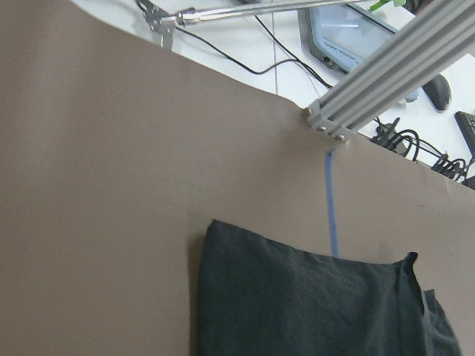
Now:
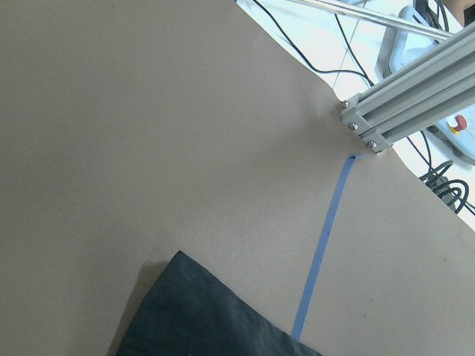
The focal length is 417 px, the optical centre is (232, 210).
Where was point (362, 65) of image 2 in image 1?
[291, 51]
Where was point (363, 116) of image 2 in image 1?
[328, 118]
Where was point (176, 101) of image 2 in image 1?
[187, 174]
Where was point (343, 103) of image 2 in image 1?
[306, 110]
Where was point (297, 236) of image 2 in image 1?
[317, 243]
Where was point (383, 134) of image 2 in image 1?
[347, 127]
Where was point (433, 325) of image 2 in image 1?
[433, 264]
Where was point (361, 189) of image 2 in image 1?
[345, 178]
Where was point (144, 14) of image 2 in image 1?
[130, 107]
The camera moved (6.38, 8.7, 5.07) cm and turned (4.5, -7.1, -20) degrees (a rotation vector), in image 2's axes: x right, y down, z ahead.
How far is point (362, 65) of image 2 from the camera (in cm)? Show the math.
Same point in image 1: (291, 51)
Lens distortion: small
Corrected for the turn = (291, 51) rotated by (-4.5, 7.1, 20) degrees = (388, 121)
Disparity in y = 121 - 65 = 56 px
Pixels from centre = 121 - 210 = -89 px
Depth = (focal length * move down - pixels from centre * move ahead) / disparity = (417 * 8.7 - (-89) * 5.07) / 56 = (3627.9 - (-451.23)) / 56 = 4079.13 / 56 = 72.8 cm
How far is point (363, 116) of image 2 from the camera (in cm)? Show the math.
Same point in image 1: (328, 118)
Lens distortion: small
Corrected for the turn = (328, 118) rotated by (-4.5, 7.1, 20) degrees = (403, 197)
Disparity in y = 197 - 116 = 81 px
Pixels from centre = 197 - 210 = -13 px
Depth = (focal length * move down - pixels from centre * move ahead) / disparity = (417 * 8.7 - (-13) * 5.07) / 81 = (3627.9 - (-65.91)) / 81 = 3693.81 / 81 = 45.6 cm
